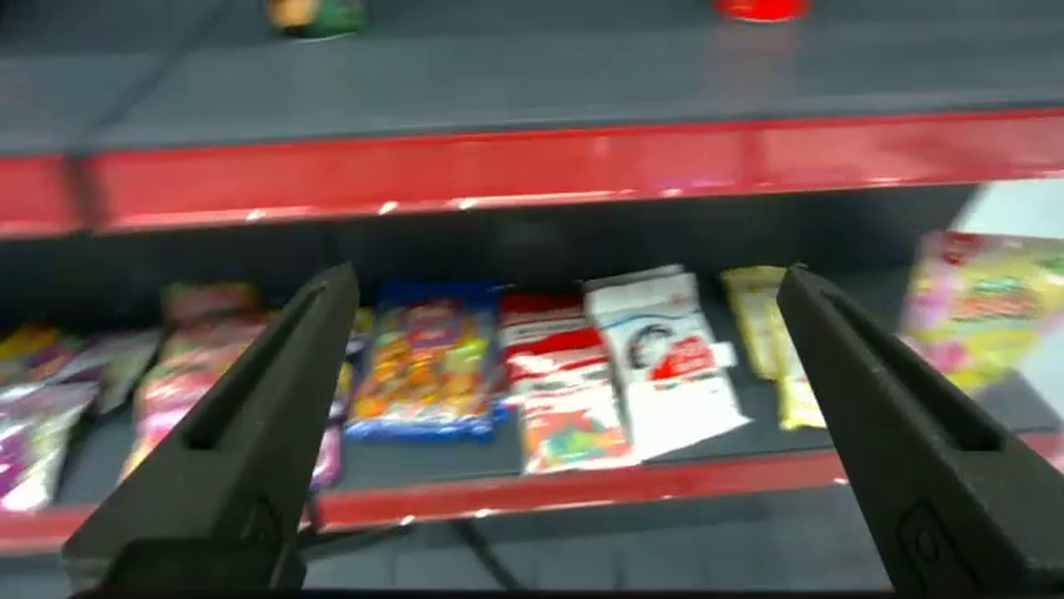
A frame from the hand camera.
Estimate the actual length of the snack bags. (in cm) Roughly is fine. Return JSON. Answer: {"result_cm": 16}
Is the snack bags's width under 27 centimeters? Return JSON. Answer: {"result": true}
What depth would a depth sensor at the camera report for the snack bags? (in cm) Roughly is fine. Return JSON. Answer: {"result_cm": 64}
